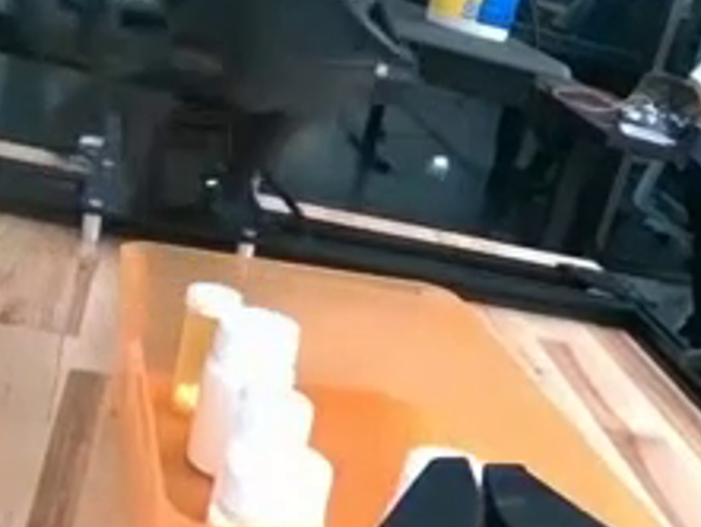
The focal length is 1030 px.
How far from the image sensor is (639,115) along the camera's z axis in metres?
2.66

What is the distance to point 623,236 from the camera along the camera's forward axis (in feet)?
11.06

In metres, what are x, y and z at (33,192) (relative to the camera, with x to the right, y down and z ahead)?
(-0.218, -0.048, 0.722)

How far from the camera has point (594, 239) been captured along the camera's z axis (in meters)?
3.05

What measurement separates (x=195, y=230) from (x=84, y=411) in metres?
0.27

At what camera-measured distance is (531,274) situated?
0.86m

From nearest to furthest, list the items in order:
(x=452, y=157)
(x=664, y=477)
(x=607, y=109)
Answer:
(x=664, y=477)
(x=607, y=109)
(x=452, y=157)

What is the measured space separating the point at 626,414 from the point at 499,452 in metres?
0.18

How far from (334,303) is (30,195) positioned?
0.892ft

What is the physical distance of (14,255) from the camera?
2.136 ft

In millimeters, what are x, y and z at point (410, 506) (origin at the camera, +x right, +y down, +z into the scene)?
(5, 22, 90)

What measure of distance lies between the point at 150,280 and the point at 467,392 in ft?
0.57

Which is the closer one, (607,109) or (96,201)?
(96,201)

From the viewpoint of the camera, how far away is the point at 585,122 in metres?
2.55

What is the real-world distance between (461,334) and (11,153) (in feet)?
1.43

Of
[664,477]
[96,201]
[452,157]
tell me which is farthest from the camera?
[452,157]

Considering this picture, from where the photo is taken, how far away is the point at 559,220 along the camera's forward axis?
2.99 metres

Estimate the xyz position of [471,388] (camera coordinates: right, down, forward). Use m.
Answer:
(0.063, 0.066, 0.530)

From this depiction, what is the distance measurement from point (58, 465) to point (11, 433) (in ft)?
0.10

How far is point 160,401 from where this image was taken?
51.4 cm

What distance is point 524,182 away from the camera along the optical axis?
3467mm
